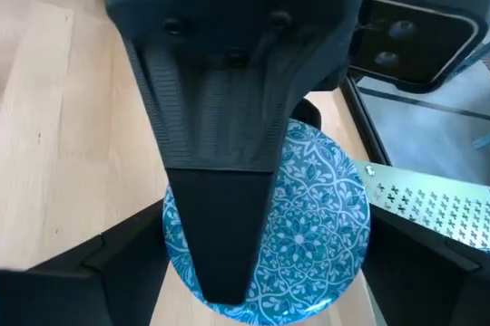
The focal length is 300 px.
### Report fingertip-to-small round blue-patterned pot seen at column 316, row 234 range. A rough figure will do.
~3 cm

